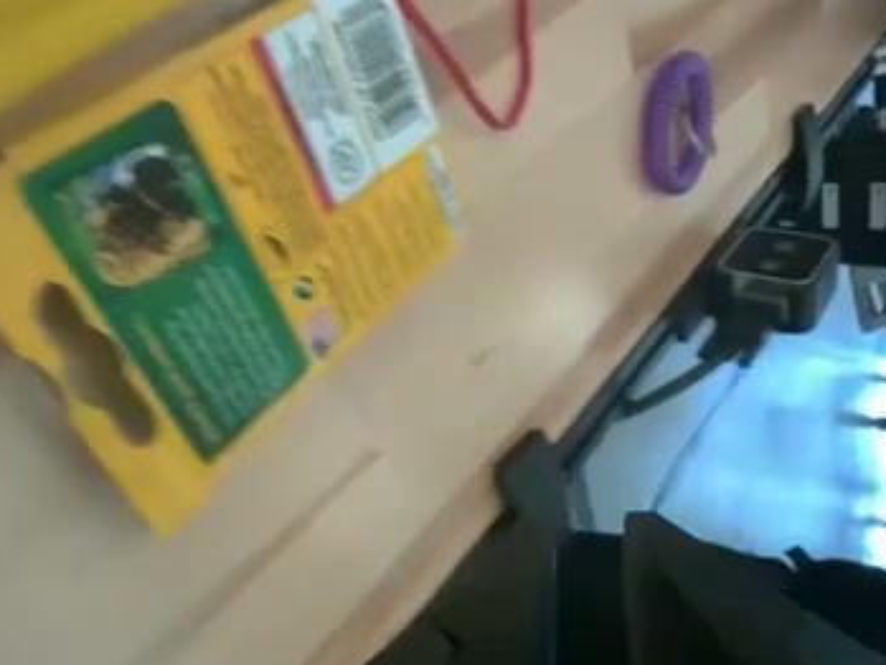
> Planning a pinch grasp on the box seen at (196, 234): how wide is it (cm)?
Approx. 6.8 cm.
> Kindly provide the distance between the box seen at (196, 234) and the purple coil seen at (676, 138). In cm, please.
Approx. 23.1 cm.
> How much distance separates the camera from the purple coil seen at (676, 138) (cm)?
Approx. 33.3 cm.
